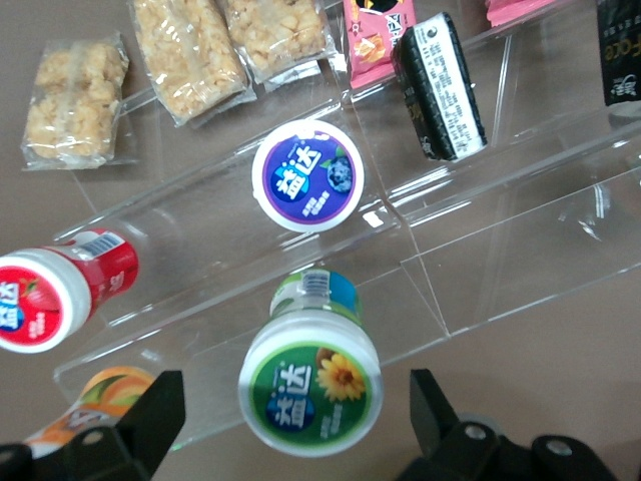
How far back from the lens is the green gum at (311, 379)? In inches, please. 5.6 inches
Which is at less depth: pixel (470, 45) or pixel (307, 289)? pixel (307, 289)
Which is nearest the camera out of pixel (112, 16) and pixel (42, 412)? pixel (112, 16)
What's the camera depth reading for pixel (389, 177)? In inches, please. 13.8 inches
I want to know how far pixel (107, 200) is from the camera. In inches, please. 14.1 inches
What's the range from the camera to pixel (166, 392)? In inches, please. 4.9 inches
